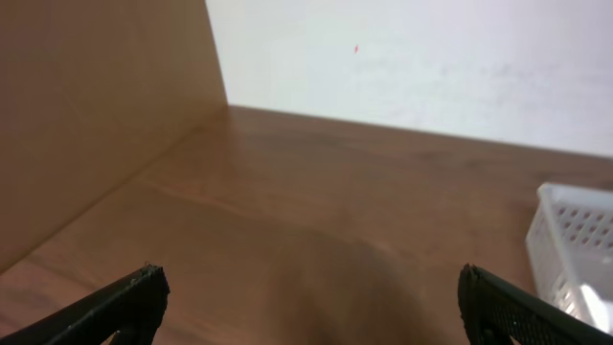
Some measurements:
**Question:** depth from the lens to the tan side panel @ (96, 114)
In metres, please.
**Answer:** 0.521 m

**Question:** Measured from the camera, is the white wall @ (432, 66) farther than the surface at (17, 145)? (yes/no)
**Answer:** Yes

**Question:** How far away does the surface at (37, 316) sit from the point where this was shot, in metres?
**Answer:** 0.380 m

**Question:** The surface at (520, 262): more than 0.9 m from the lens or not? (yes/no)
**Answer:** No

